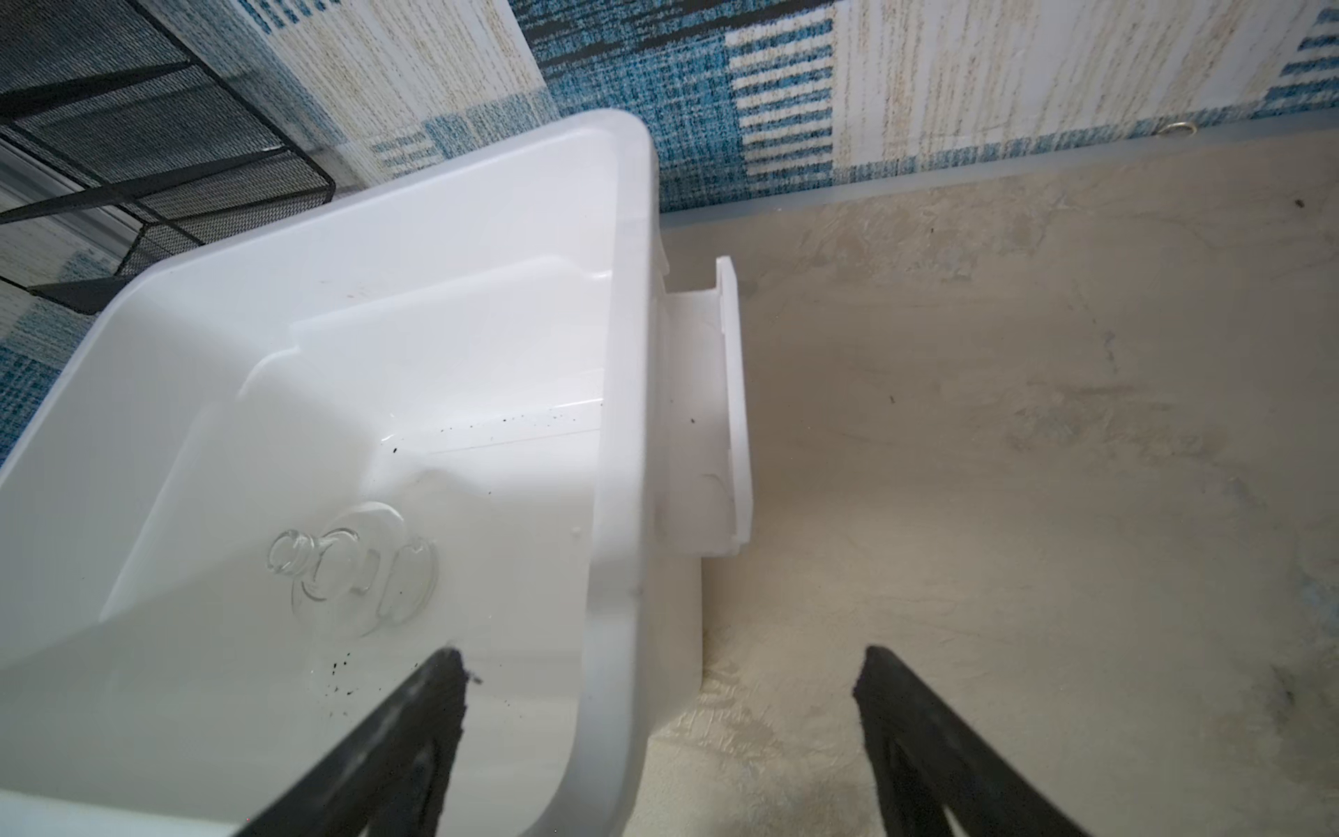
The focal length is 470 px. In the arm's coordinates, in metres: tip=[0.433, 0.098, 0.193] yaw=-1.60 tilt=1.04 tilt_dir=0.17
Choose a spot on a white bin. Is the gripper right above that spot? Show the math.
White bin: at (439, 350)
Where the gripper would land: (766, 699)
Offset right in the picture ≈ -0.180 m
Offset up in the picture ≈ 0.186 m
Picture right, in the arm's axes = (cos(yaw), sin(yaw)) = (cos(-1.60), sin(-1.60)) = (-0.029, -1.000)
Picture up, in the arm's axes = (-sin(yaw), cos(yaw)) = (1.000, -0.029)
Move = offset right * picture right + offset up * picture up = -0.180 * (-0.029, -1.000) + 0.186 * (1.000, -0.029) = (0.191, 0.175) m
Target = tip + move = (0.433, 0.098) + (0.191, 0.175) = (0.624, 0.273) m
Length of the move = sqrt(0.191^2 + 0.175^2) = 0.259 m
Lined up (within 0.02 m)? 0.259 >= 0.02, so no
